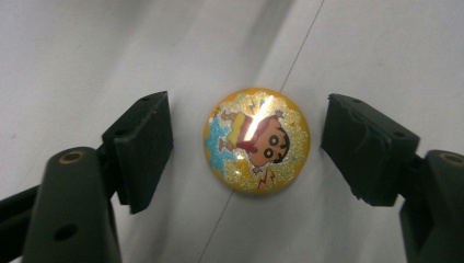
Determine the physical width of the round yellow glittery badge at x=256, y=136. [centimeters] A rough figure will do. 4cm
